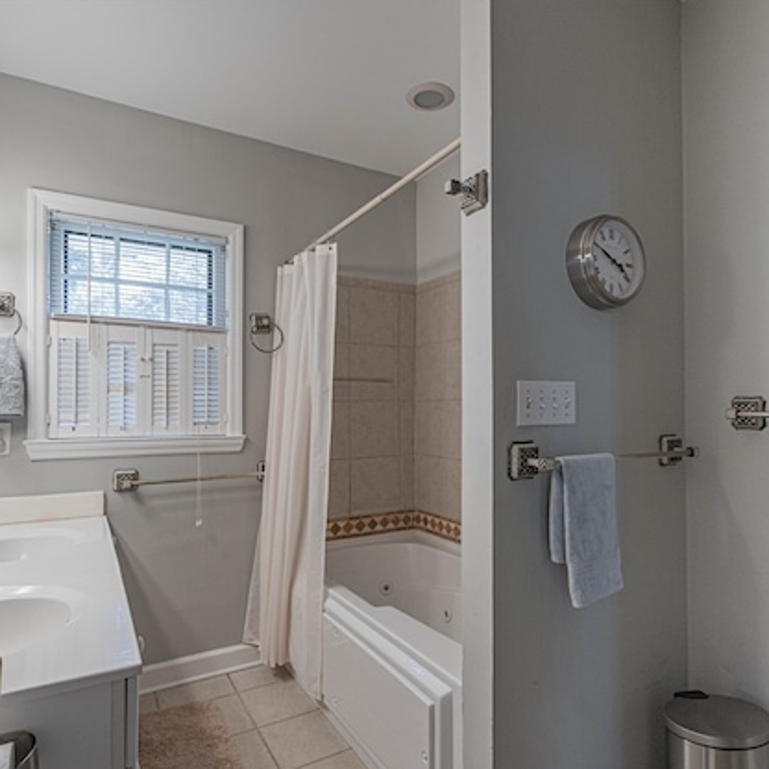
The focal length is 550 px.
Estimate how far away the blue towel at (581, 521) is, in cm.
137.7
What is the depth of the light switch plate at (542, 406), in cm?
139.6
